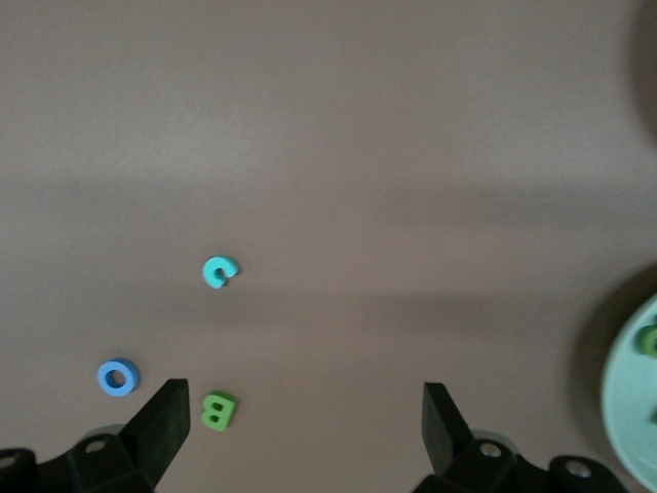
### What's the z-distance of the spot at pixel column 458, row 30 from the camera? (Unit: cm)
The spot at pixel column 458, row 30 sits about 27.1 cm away.

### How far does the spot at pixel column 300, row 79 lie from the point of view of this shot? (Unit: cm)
I'd estimate 28.5 cm.

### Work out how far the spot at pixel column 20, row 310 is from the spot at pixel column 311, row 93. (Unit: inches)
My estimate is 12.1 in.

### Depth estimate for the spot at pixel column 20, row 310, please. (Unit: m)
About 0.338 m.

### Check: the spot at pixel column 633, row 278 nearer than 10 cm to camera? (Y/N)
N

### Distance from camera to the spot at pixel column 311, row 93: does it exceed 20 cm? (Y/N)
Y

